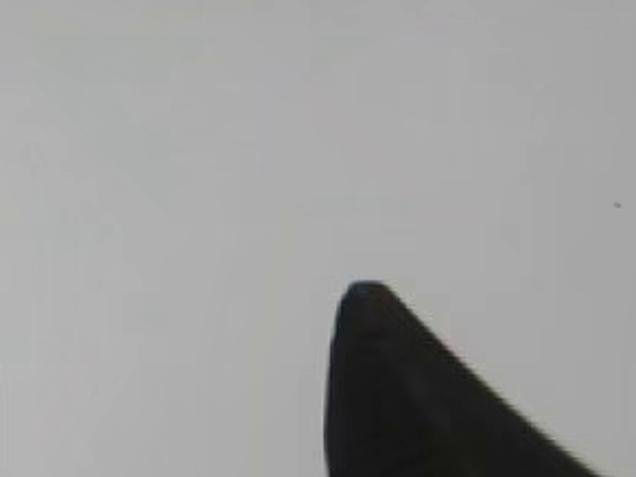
| depth margin the surface at (492, 292) over the surface at (468, 460) | 30cm |
| the surface at (366, 414) depth from viewpoint | 11cm |
| camera depth of the surface at (366, 60) | 45cm |
| farther from lens, the surface at (167, 458) or the surface at (521, 86) | the surface at (521, 86) |
| depth reading for the surface at (401, 318) | 11cm |
